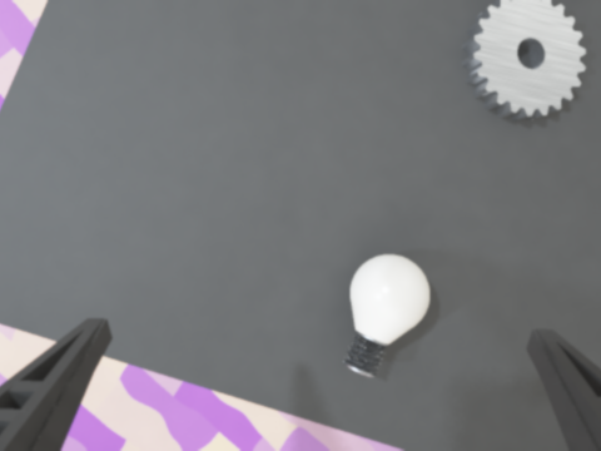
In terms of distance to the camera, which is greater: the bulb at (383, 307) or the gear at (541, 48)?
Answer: the gear
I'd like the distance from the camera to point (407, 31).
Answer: 20.6 centimetres
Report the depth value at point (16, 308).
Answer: 17.9 centimetres
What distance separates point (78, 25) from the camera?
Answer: 18.3 centimetres
